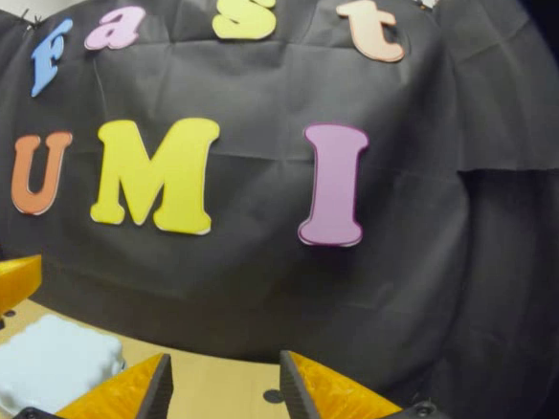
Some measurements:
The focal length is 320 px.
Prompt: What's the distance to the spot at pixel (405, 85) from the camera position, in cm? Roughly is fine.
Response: Approximately 83 centimetres.

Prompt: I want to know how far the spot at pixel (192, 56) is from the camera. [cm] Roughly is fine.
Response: 86 centimetres from the camera.

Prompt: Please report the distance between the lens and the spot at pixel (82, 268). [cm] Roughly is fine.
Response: It's roughly 84 centimetres from the lens.

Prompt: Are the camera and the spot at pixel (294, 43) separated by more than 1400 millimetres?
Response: no

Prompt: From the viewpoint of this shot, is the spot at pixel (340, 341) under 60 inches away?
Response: yes

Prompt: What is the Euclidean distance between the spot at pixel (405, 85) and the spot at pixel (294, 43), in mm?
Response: About 355 millimetres, straight-line.

